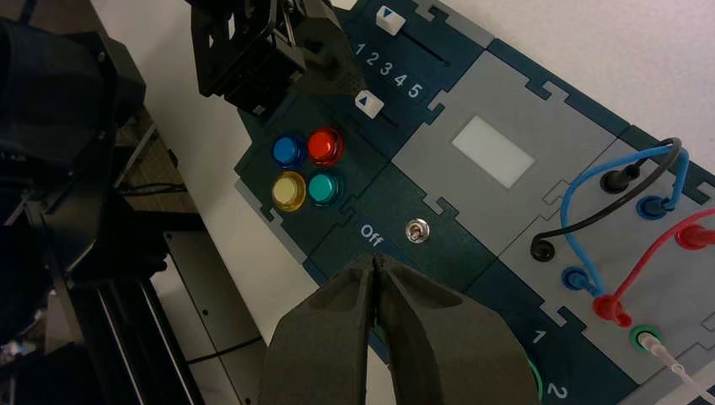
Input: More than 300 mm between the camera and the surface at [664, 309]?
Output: no
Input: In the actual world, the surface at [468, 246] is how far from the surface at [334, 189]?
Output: 104 mm
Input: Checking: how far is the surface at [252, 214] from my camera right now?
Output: 413 mm
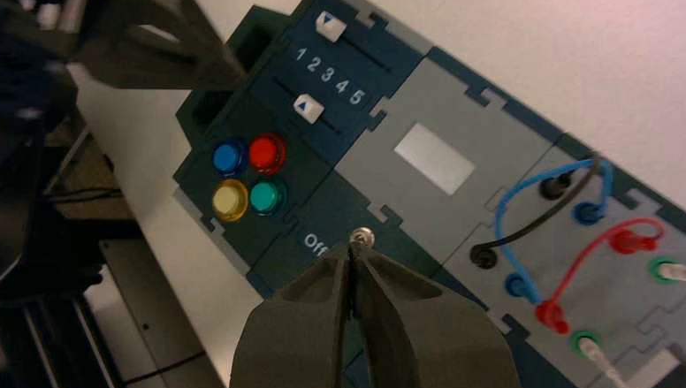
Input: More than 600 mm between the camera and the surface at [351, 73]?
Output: no
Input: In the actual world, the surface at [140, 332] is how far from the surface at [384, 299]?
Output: 537 mm
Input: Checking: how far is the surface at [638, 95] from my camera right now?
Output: 289 mm
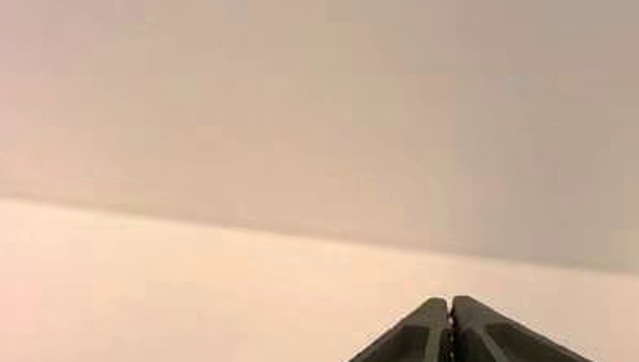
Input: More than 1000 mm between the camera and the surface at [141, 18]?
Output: no
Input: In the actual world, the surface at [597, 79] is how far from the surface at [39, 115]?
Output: 543 mm
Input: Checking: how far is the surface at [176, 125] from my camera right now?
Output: 694 mm
